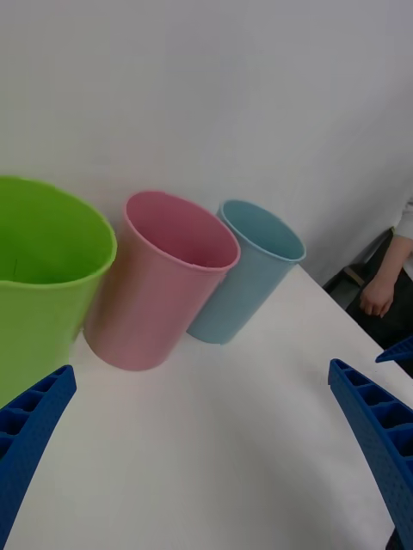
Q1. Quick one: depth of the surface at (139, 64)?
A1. Looks like 16.3 inches.

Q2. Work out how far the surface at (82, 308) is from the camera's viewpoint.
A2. Somewhere near 12.7 inches.

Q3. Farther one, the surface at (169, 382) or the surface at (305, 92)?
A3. I think the surface at (305, 92).

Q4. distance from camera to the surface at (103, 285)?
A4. Maybe 17.8 inches.

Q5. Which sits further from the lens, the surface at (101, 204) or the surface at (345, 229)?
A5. The surface at (345, 229) is more distant.

